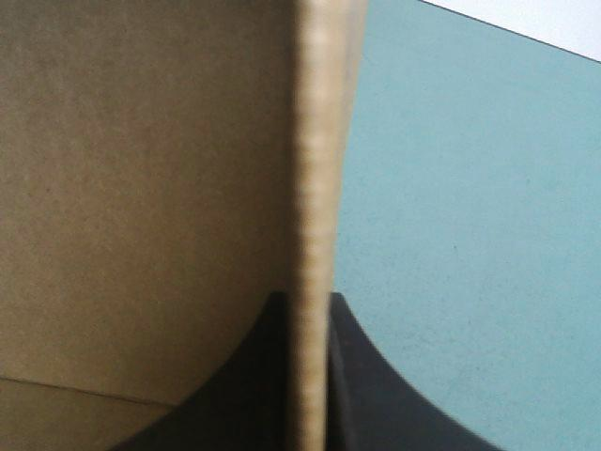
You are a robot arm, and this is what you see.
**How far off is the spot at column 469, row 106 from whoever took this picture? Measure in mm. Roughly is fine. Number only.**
407

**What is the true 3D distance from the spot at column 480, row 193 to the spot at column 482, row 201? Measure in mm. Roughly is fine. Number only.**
7

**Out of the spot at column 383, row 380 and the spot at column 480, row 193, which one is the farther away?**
spot at column 480, row 193

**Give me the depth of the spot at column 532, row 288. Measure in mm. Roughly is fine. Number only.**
363

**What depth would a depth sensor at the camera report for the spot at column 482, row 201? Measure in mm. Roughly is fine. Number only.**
381

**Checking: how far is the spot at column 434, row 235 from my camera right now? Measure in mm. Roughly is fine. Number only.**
369

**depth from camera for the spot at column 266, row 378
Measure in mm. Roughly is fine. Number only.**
79

